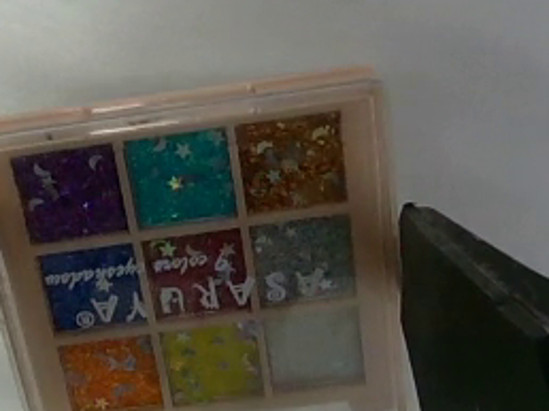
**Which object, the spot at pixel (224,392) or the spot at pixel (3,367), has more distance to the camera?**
the spot at pixel (3,367)

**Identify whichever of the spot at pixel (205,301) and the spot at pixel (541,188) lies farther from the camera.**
the spot at pixel (541,188)

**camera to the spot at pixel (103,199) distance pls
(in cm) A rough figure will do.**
around 15 centimetres

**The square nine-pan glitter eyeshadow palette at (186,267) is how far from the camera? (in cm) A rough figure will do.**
around 16 centimetres

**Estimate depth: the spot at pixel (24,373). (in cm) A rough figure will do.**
around 16 centimetres

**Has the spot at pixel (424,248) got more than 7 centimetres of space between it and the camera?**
yes

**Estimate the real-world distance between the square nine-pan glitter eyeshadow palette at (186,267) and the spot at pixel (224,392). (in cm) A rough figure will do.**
around 3 centimetres

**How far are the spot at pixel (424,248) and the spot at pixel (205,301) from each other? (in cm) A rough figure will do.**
around 5 centimetres

